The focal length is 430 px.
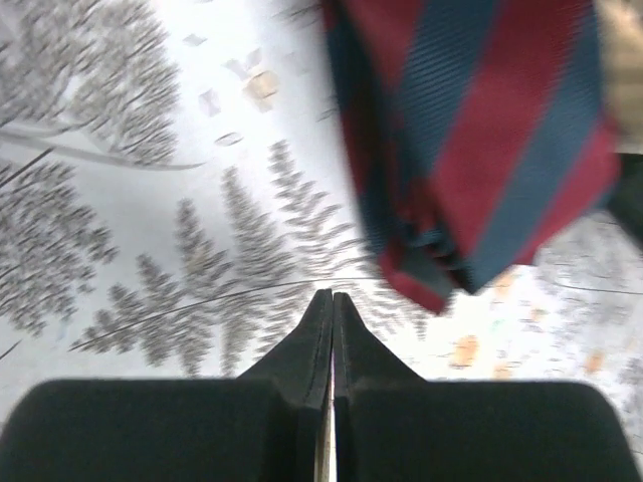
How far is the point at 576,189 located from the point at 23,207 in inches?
6.14

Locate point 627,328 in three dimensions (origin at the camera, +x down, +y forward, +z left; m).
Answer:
(0.064, 0.301, -0.223)

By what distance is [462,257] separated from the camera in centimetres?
13.1

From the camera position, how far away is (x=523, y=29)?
108 millimetres

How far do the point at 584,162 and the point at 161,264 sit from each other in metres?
0.13

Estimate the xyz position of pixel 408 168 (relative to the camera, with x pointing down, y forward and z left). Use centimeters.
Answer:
(-2.2, 12.8, -2.6)

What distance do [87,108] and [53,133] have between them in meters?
0.01

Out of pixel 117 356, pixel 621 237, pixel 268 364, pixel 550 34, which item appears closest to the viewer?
pixel 268 364

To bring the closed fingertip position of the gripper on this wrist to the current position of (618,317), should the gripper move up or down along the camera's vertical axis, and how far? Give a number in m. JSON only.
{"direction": "down", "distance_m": 0.034}

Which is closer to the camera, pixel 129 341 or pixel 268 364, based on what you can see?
pixel 268 364

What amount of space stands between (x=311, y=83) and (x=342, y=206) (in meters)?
0.04

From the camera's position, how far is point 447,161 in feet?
0.39

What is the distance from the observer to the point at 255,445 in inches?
1.26

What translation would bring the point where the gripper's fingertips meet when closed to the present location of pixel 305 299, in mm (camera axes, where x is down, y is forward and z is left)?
(2, 16, 11)

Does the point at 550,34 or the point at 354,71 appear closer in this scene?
the point at 550,34

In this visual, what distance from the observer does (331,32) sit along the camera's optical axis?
0.15 meters

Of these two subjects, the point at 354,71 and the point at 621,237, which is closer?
the point at 354,71

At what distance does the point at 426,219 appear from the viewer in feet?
0.44

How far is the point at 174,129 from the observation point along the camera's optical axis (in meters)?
0.13

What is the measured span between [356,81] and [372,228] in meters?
0.06

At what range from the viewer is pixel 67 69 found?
117mm

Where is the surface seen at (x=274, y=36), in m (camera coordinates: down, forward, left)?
(-0.067, 0.142, 0.015)

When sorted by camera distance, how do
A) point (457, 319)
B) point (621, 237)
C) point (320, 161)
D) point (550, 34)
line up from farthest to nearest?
point (621, 237), point (457, 319), point (320, 161), point (550, 34)

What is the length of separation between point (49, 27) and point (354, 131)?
9.5cm

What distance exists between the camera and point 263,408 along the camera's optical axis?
0.03 meters

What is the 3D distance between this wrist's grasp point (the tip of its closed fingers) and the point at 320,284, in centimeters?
1.9

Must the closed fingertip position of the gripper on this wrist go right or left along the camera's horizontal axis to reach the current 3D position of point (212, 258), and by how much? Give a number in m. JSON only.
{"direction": "left", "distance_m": 0.041}
